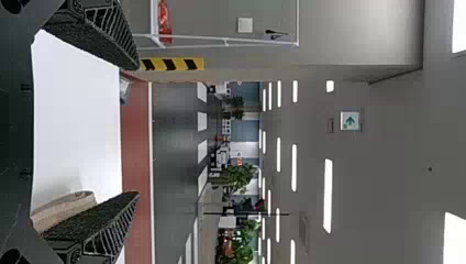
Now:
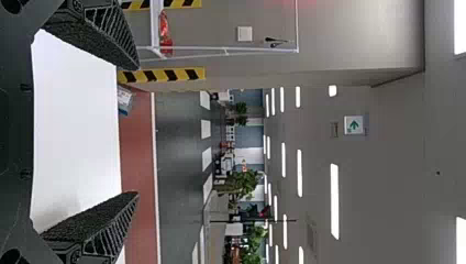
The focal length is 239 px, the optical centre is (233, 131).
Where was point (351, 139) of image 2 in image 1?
[346, 134]
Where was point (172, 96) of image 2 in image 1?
[169, 87]
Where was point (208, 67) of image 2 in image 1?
[207, 58]
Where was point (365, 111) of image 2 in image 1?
[361, 107]
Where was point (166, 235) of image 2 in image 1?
[160, 226]
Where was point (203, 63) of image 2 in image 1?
[203, 53]
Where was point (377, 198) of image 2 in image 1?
[370, 193]
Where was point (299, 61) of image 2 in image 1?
[299, 54]
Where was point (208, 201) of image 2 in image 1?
[202, 194]
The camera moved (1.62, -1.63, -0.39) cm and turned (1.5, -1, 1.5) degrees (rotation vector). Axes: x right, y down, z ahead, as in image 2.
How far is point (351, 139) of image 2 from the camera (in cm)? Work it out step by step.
In image 1: (346, 134)
Lens distortion: small
With the camera's turn undone = (346, 134) rotated by (-1.5, 1, -1.5) degrees = (351, 137)
Disparity in y = 137 - 139 = -2 px, too small to triangulate
Depth by eye: about 346.0 cm
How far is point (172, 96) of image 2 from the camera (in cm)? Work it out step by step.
In image 1: (169, 87)
Lens distortion: small
With the camera's turn undone = (169, 87) rotated by (-1.5, 1, -1.5) degrees = (173, 95)
Disparity in x = 173 - 172 = 1 px, too small to triangulate
Depth by eye: about 402.3 cm
